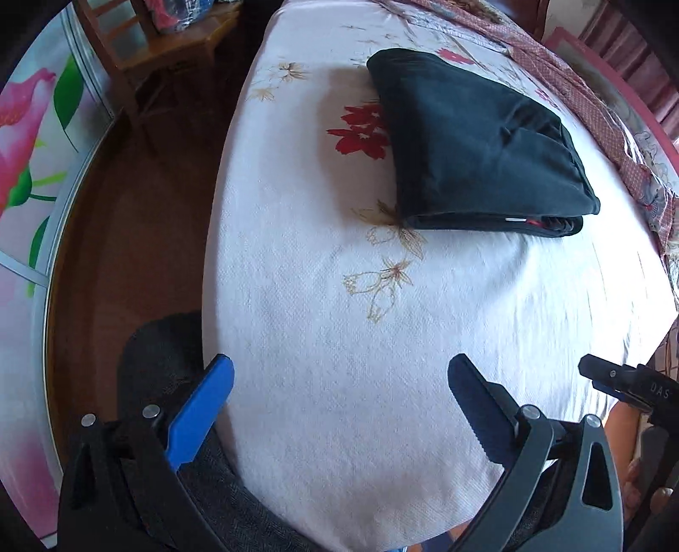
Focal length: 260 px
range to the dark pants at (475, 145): 0.173 meters.
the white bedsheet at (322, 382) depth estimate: 0.156 meters.
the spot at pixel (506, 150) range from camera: 0.184 meters.
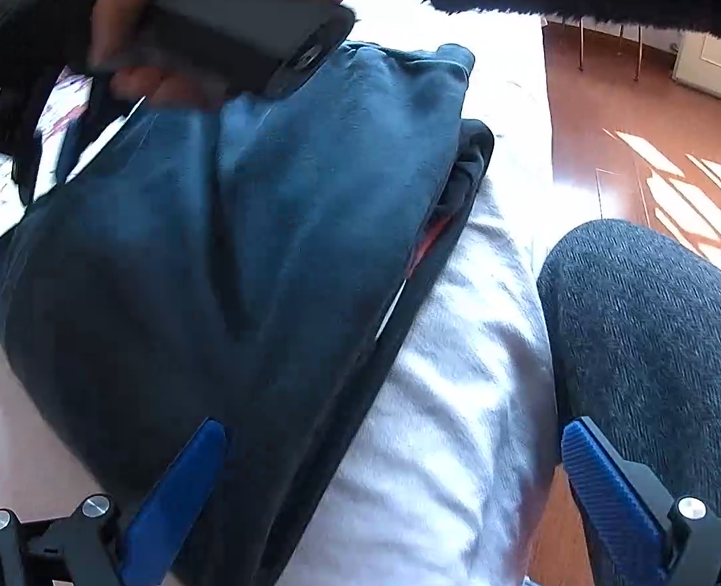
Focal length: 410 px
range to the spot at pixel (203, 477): 0.098 meters.
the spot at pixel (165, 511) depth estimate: 0.077 meters.
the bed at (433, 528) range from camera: 0.124 meters.
